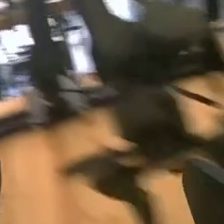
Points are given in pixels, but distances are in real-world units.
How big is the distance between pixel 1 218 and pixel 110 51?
12.50 inches

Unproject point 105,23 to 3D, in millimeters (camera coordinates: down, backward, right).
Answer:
(-110, -404, -10)

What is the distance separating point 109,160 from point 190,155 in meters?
0.244

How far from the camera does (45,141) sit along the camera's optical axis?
0.659m

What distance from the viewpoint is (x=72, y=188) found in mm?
525

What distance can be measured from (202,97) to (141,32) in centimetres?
36.2

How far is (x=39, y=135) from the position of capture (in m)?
0.682

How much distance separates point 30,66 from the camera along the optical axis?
61.9 centimetres

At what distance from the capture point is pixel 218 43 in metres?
0.721

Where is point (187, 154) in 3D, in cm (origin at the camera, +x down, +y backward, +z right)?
(4.3, -33.3, 7.3)

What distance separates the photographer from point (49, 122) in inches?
27.51

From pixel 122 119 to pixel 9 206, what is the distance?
0.312 metres

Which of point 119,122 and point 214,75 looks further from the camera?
point 214,75

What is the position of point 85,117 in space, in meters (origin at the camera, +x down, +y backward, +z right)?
(0.011, -0.706, -0.061)

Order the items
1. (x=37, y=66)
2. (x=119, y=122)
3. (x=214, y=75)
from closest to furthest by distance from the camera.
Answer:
(x=119, y=122)
(x=37, y=66)
(x=214, y=75)

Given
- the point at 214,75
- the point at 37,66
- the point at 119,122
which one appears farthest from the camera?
the point at 214,75

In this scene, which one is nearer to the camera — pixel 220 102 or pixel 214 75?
pixel 220 102

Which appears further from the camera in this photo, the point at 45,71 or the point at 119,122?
the point at 45,71

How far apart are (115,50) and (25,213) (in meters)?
0.294

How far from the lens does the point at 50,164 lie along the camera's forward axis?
0.590m

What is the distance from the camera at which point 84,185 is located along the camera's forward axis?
52.6 cm

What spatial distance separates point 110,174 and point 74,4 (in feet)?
0.721

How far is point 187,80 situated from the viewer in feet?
2.433
